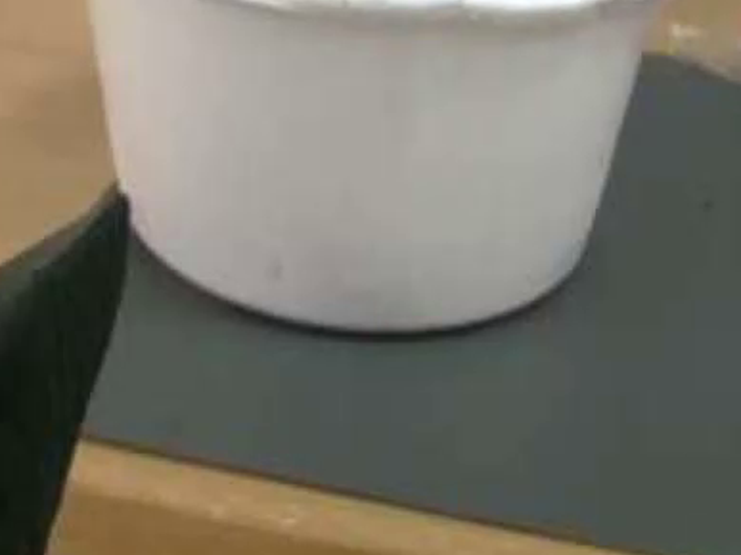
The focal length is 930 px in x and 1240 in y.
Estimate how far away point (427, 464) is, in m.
0.269
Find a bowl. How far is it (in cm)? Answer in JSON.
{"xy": [364, 83], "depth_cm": 26.3}
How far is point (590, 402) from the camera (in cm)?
29.7
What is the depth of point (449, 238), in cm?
29.5
